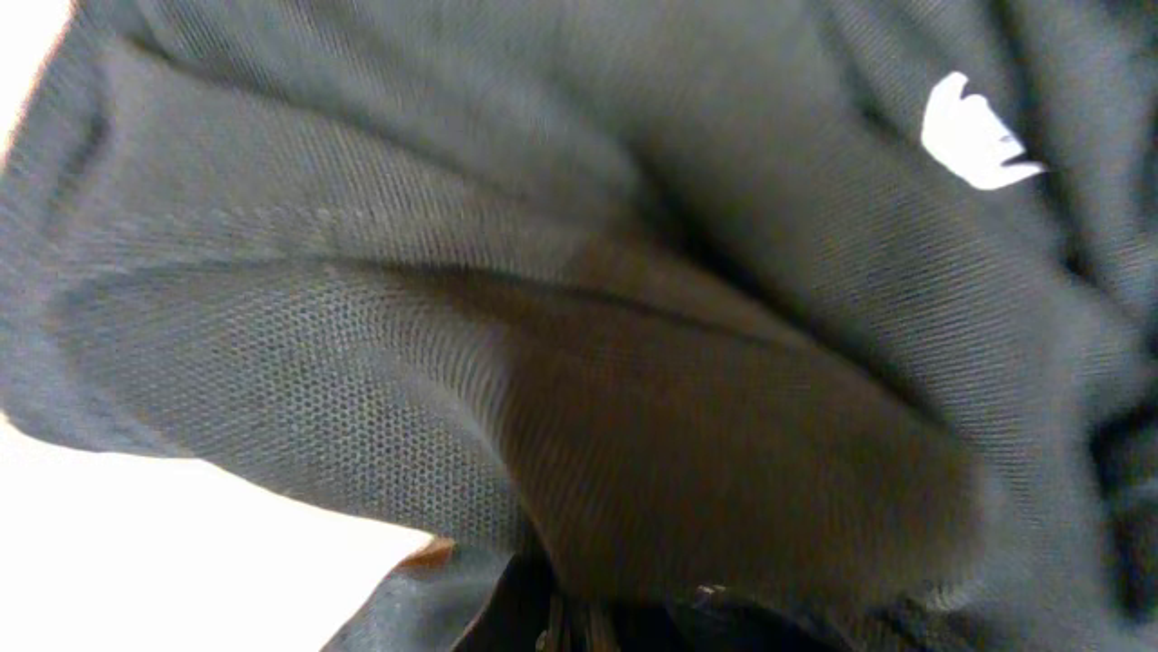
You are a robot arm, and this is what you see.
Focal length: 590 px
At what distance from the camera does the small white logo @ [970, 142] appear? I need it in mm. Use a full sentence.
The camera is separated from the small white logo @ [970, 142] by 94 mm.

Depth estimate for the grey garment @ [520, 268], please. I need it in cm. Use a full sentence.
The grey garment @ [520, 268] has a depth from the camera of 9.0 cm.

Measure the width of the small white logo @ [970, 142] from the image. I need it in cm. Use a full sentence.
The estimated width of the small white logo @ [970, 142] is 1.1 cm.

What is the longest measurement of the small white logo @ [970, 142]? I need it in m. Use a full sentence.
Along its longest axis, the small white logo @ [970, 142] measures 0.019 m.

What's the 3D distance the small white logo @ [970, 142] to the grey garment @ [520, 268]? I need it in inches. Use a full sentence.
Between the small white logo @ [970, 142] and the grey garment @ [520, 268], the distance is 3.0 in.

